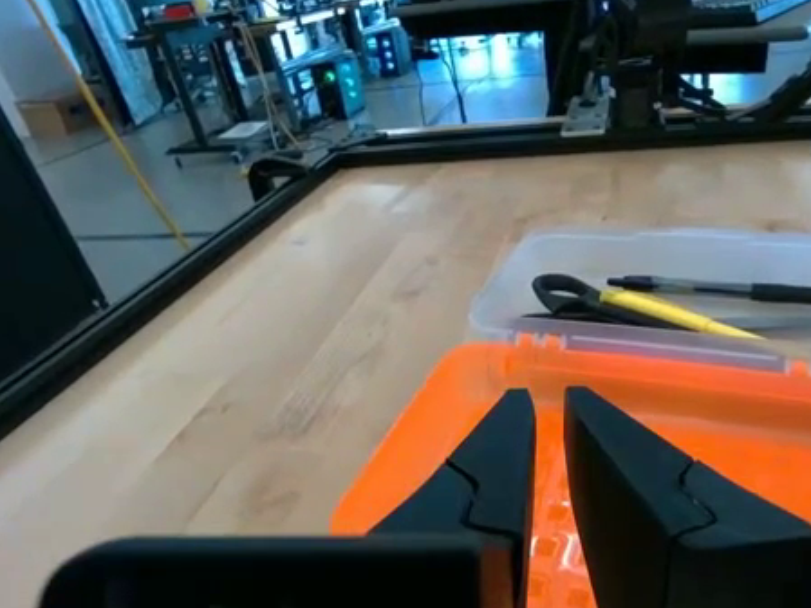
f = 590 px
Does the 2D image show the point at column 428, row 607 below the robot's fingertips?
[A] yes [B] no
[A] yes

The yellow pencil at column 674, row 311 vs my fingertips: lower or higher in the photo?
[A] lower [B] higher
[B] higher

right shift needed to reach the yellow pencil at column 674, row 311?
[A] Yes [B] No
[A] Yes

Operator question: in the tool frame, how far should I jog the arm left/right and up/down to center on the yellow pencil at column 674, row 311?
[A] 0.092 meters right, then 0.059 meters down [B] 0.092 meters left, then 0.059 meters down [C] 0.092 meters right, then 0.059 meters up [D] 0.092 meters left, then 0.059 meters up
[A] 0.092 meters right, then 0.059 meters down

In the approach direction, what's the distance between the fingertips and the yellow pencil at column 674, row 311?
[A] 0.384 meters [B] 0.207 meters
[B] 0.207 meters

